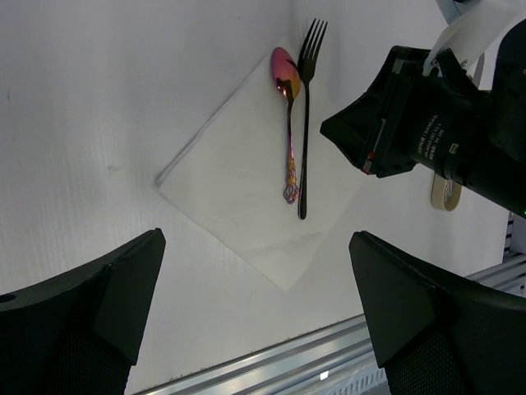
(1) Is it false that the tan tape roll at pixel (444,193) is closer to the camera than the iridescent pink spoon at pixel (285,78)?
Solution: yes
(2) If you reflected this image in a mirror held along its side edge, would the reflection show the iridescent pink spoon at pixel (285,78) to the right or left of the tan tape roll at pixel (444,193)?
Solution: right
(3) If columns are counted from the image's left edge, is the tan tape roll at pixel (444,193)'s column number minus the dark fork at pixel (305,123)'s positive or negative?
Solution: positive
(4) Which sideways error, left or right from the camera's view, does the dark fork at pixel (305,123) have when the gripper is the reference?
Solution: right
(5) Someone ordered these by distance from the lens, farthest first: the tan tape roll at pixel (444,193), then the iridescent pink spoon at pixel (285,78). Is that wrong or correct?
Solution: correct
